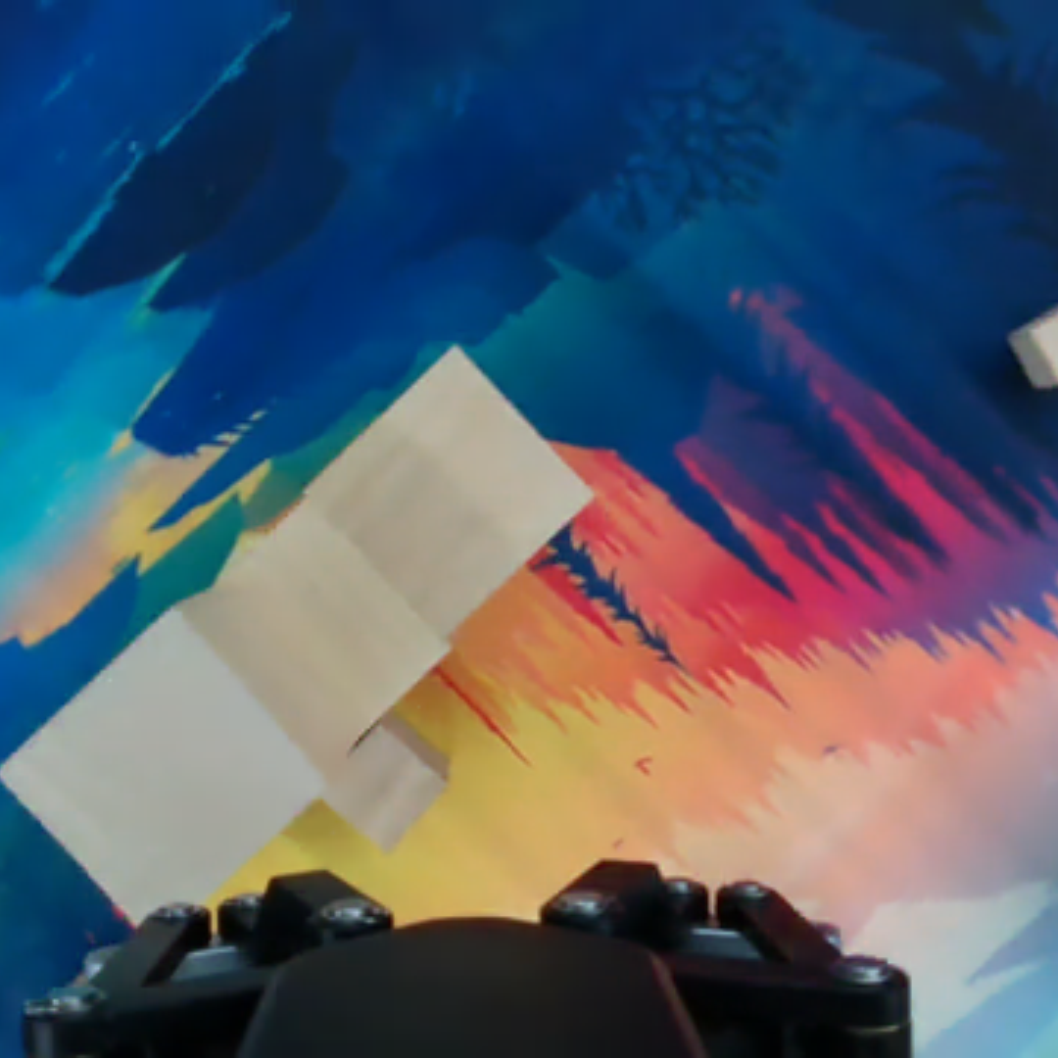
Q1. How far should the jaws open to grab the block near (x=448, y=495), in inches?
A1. 2.5 inches

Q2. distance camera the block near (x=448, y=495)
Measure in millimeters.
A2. 406 millimeters

